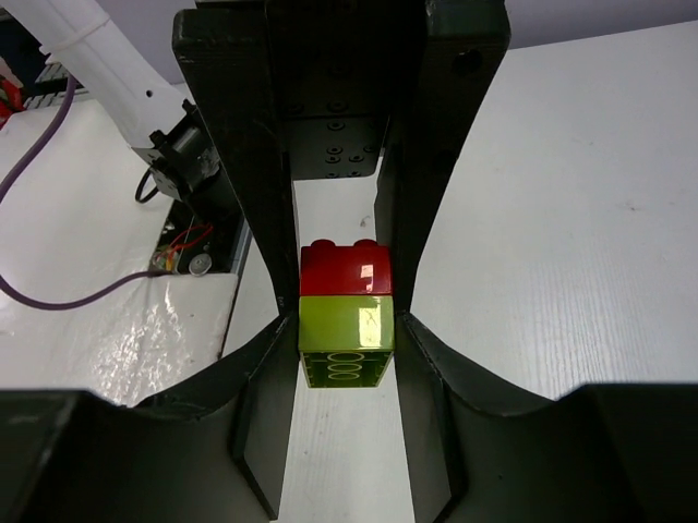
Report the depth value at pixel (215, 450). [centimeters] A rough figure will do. roughly 6 cm
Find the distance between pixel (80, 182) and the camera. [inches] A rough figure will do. roughly 27 in
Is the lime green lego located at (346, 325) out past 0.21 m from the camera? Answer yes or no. no
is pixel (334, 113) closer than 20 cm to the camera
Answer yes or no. yes
